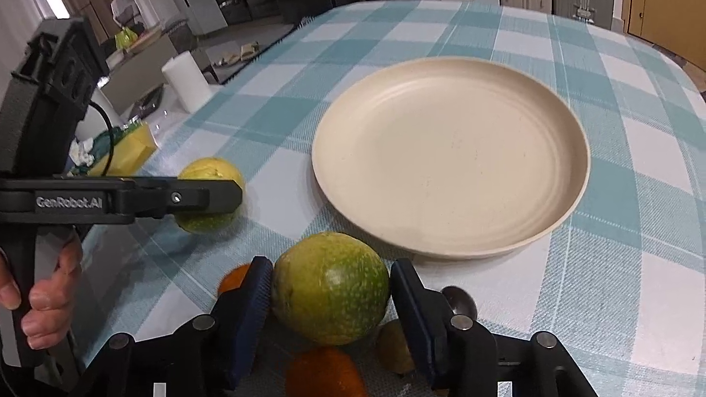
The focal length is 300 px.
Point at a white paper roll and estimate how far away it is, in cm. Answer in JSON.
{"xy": [183, 75], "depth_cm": 54.1}
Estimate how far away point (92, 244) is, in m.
0.276
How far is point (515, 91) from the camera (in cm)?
21.5
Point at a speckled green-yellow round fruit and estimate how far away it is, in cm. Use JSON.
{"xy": [329, 283], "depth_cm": 10.2}
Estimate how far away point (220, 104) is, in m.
0.380
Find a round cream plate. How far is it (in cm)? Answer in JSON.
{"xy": [451, 158], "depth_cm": 20.5}
